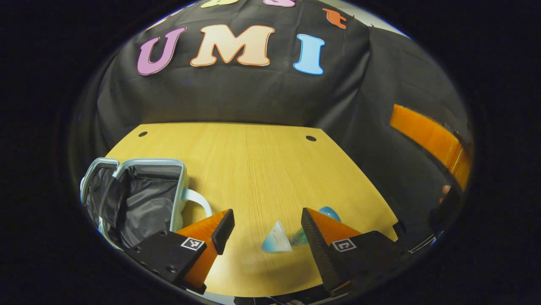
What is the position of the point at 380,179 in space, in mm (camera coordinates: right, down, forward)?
(724, 180, 657)

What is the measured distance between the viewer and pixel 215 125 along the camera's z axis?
0.59 meters

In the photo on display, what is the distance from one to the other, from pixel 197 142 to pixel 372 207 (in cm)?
65.3

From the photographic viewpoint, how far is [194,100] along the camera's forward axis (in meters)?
0.51

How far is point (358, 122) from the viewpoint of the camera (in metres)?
0.64

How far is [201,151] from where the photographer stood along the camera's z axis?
1.362 ft

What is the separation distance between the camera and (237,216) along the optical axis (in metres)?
0.25

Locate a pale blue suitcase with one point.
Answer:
[139,190]

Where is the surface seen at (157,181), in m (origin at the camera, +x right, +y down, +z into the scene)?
(-0.285, 0.075, 0.251)

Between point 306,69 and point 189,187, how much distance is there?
0.71m

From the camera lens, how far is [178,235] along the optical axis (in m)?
0.06

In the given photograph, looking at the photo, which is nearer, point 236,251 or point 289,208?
point 236,251

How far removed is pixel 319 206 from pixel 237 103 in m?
0.57

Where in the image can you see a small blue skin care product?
(277, 239)

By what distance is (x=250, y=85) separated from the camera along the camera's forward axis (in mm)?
524

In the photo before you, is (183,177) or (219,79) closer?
(183,177)

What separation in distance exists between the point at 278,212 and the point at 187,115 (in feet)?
2.05

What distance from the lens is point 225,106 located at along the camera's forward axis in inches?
22.48
